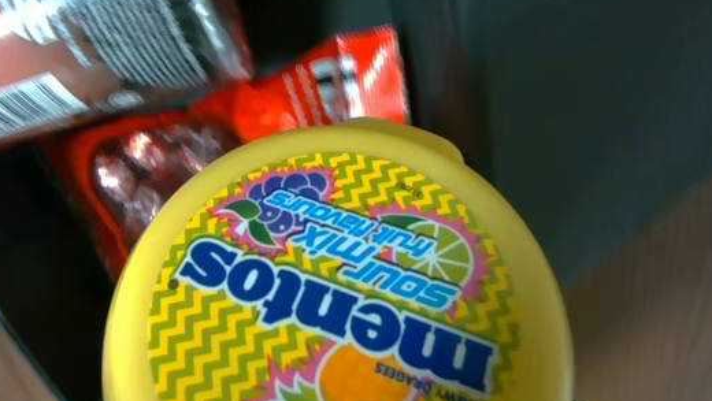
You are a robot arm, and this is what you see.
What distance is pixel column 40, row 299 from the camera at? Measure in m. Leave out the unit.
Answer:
0.176
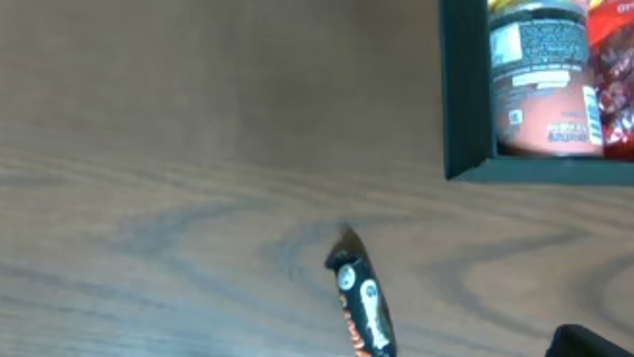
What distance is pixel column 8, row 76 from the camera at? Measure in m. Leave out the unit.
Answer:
0.429
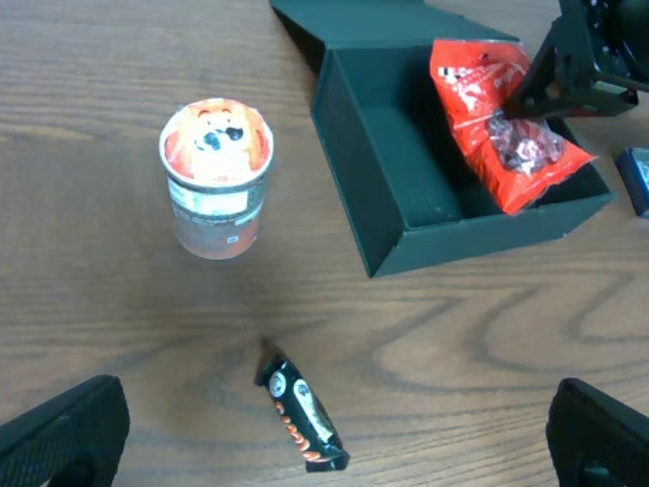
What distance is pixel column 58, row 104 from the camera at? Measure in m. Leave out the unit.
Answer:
0.395
